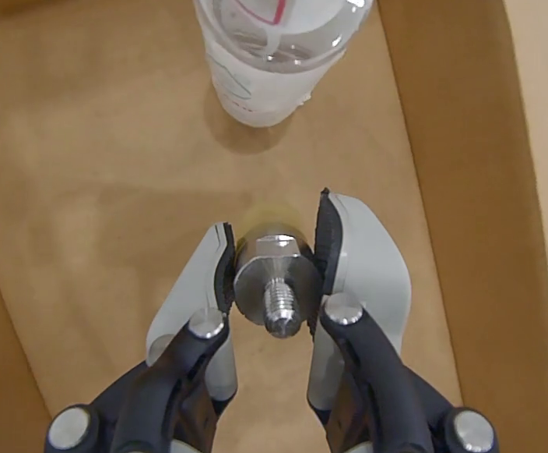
Measured from the camera, is the spot at [180, 133] farther than the spot at [212, 31]?
=> Yes.
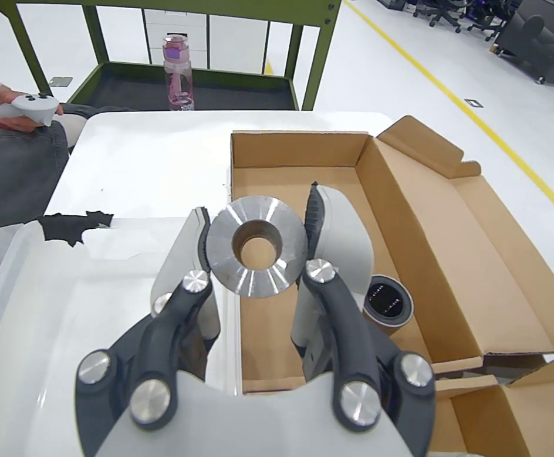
Measured from the camera, is the dark cylinder at [387, 303] farther than the spot at [365, 333]?
=> Yes.
